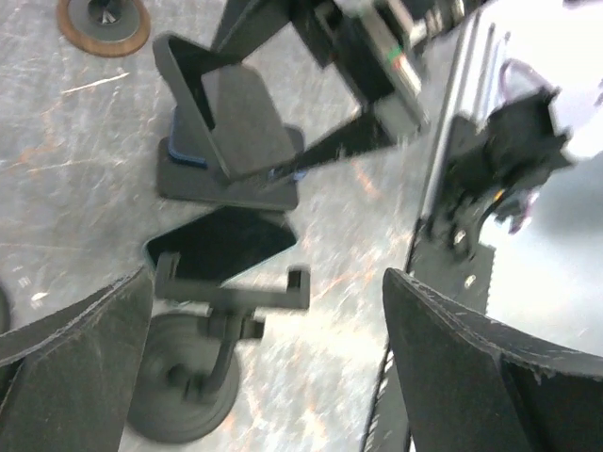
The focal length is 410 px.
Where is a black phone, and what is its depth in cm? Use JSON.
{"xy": [236, 235], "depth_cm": 41.0}
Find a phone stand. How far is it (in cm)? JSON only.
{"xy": [189, 376], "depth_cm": 35.1}
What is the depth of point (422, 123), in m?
0.174
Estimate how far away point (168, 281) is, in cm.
19.0
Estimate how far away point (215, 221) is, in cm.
40.7
